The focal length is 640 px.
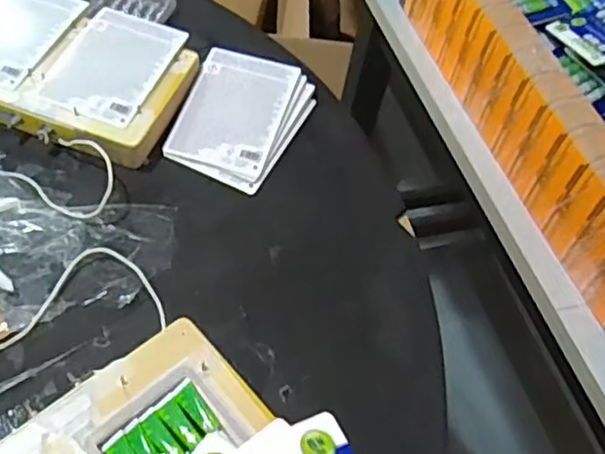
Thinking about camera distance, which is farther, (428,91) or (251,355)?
(428,91)

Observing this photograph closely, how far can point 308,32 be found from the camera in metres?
1.505

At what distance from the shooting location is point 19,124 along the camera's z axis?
0.674m

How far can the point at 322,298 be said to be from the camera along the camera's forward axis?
62.2 cm

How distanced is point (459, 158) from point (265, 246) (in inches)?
10.60

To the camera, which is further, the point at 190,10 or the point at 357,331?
the point at 190,10

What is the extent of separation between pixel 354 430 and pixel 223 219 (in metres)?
0.248

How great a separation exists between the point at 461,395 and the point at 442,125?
0.796 metres

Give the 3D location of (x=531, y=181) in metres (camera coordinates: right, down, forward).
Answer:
(0.244, -0.049, 0.710)

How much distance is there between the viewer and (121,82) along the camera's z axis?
0.699 metres

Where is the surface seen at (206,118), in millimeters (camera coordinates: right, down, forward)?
(-112, -125, 726)

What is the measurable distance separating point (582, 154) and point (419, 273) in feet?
0.617

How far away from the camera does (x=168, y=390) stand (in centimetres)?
52.1

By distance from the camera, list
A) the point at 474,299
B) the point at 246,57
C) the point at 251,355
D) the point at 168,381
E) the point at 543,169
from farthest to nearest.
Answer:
the point at 474,299, the point at 246,57, the point at 543,169, the point at 251,355, the point at 168,381

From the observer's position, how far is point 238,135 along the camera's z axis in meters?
0.718

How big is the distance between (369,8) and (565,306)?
1.696 feet

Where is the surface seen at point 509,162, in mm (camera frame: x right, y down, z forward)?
(232, -73, 745)

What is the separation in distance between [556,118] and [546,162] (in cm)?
4.9

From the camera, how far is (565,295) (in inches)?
25.99

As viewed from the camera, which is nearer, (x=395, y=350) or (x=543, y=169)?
(x=395, y=350)

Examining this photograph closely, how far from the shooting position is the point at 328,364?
1.923 feet

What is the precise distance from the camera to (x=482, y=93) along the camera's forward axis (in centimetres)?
76.6

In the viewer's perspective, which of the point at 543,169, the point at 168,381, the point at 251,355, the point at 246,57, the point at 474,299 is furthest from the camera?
the point at 474,299
